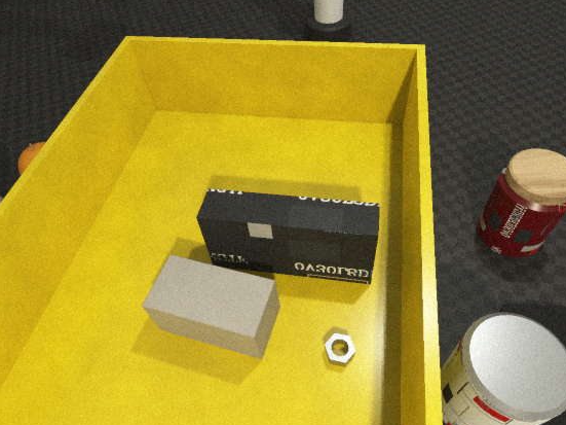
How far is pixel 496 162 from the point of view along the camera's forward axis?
54.0cm

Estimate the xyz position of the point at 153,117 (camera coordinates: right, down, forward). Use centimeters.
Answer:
(-20.1, -14.7, 65.0)

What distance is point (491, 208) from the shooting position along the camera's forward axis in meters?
0.432

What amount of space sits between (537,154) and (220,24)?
64.0 cm

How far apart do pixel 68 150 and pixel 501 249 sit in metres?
0.492

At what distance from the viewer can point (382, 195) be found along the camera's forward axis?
519mm

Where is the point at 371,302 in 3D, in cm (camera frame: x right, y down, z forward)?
(9.3, 9.3, 43.4)

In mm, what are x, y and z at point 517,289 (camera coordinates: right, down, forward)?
(246, 81, 431)

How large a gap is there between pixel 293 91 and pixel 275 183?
0.142m

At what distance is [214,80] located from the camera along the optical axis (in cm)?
59.9

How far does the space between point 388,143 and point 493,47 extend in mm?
305

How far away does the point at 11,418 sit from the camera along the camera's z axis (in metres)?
0.396

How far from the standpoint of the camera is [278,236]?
16.09 inches

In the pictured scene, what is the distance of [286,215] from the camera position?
404 millimetres

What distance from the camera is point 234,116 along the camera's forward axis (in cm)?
63.6

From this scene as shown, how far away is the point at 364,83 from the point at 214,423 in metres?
0.439

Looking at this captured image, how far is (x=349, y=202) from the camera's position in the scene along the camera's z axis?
41.0 cm
